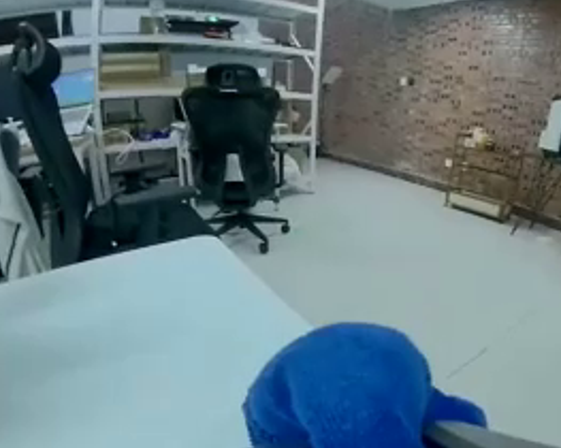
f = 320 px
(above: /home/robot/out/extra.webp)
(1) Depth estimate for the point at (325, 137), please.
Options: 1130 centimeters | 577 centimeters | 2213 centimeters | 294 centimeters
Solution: 577 centimeters
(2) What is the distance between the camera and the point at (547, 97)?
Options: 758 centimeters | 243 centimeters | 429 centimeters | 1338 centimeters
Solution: 243 centimeters
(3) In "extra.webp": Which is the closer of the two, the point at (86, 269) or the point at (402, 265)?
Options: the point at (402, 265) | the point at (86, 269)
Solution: the point at (86, 269)
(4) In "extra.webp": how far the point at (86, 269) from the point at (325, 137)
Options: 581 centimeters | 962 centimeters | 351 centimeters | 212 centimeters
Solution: 581 centimeters
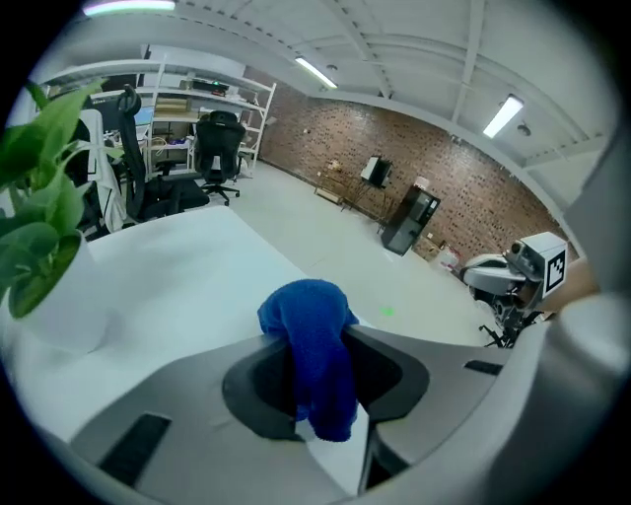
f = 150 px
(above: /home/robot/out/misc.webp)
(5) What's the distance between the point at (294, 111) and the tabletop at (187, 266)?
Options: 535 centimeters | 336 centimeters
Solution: 535 centimeters
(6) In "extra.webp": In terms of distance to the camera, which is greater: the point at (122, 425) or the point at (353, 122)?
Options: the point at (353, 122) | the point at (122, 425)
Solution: the point at (353, 122)
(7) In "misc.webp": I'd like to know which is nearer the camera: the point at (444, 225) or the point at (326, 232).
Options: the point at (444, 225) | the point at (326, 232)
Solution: the point at (326, 232)
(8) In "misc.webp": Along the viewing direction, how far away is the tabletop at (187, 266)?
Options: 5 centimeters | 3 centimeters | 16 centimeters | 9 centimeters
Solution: 16 centimeters
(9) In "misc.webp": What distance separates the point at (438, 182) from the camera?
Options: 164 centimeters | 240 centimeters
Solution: 240 centimeters
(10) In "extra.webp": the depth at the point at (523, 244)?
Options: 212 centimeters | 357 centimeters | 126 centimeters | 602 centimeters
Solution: 212 centimeters
